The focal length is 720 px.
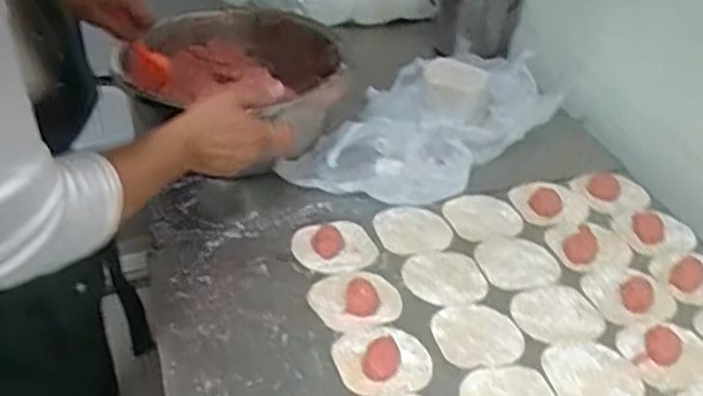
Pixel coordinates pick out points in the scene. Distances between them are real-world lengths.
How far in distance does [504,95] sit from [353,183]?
10.99 inches

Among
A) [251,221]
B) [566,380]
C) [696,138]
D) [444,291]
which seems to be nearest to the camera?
[566,380]

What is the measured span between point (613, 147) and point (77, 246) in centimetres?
82.5

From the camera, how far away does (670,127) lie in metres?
1.068

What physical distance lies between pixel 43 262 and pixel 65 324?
160 millimetres

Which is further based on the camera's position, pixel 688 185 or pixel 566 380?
pixel 688 185

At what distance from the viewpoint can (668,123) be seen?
42.10 inches

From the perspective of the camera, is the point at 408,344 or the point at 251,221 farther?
the point at 251,221

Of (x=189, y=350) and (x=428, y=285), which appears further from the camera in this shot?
(x=428, y=285)

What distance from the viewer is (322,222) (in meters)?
0.813

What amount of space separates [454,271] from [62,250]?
39.5cm

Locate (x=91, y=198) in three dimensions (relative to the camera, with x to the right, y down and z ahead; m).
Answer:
(-0.201, 0.000, 0.553)

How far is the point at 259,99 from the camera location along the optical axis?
2.488 ft

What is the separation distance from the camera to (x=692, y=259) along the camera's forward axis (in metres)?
0.771

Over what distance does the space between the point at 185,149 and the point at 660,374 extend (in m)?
0.501

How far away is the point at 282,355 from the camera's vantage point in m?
0.667

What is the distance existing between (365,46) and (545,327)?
62.7 cm

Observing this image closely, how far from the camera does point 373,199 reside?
843 millimetres

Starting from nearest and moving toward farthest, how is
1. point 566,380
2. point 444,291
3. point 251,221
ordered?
point 566,380
point 444,291
point 251,221

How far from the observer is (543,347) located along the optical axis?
0.683 m

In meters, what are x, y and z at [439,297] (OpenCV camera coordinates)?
(0.090, 0.102, 0.732)

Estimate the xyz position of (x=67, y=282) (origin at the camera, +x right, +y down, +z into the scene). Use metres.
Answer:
(-0.257, 0.076, 0.648)

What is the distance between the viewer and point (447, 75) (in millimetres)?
970
